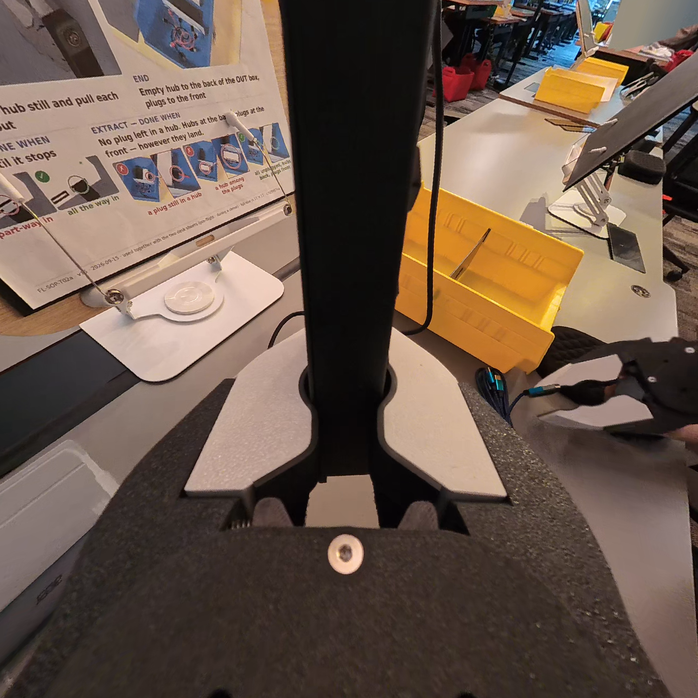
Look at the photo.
dist pixel column 573, row 216 to the upright black hub seen at column 351, row 189? I need it in inches. Leave out the unit. -> 40.0
The upright black hub seen at column 351, row 189 or the printed instruction sheet seen at column 113, row 151, which one's closer? -> upright black hub
Find the depth of the dark board seen at column 634, row 132. I need it in inches. Leave out the unit. -> 22.1
Going by depth from the camera, is pixel column 475, row 615 the nearer one relative to the grey table seen at column 510, row 158? -> Yes
Estimate depth: the yellow bin seen at column 491, row 279. I need it in inches. Leave out the unit. -> 20.6
